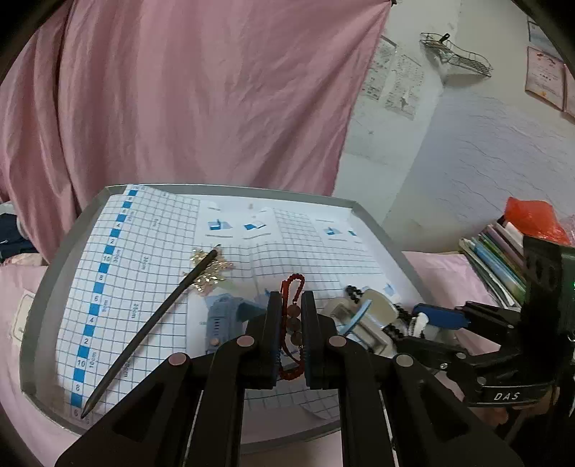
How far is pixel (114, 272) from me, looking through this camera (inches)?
about 5.7 in
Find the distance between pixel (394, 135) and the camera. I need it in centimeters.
about 79.5 cm
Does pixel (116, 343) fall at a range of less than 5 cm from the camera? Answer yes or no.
no
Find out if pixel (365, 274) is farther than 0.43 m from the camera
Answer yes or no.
no
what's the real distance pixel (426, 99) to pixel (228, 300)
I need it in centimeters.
about 109.5 cm
